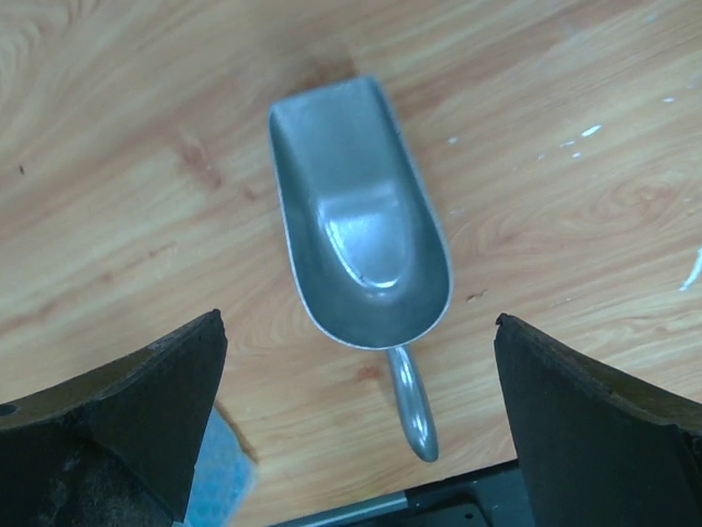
Which of the two, the scoop at (360,214) or the spot at pixel (200,322), is further from the camera?
Answer: The scoop at (360,214).
Which is the far one, the spot at pixel (536,233) or the spot at pixel (298,416)?
Answer: The spot at pixel (298,416).
What's the camera's distance to the spot at pixel (596,479)?
Answer: About 0.084 m.
How far are the spot at pixel (200,322) and the scoop at (360,214) from each other?
Answer: About 0.147 m.
How far from the camera would you say the spot at pixel (385,186) is?
Answer: About 0.250 m.
In this photo, does the spot at pixel (172,355) lie less than 0.2 m from the point the shot was taken from? Answer yes or no.
Answer: Yes.
What's the depth to the spot at pixel (318,266)?
Answer: About 0.268 m.
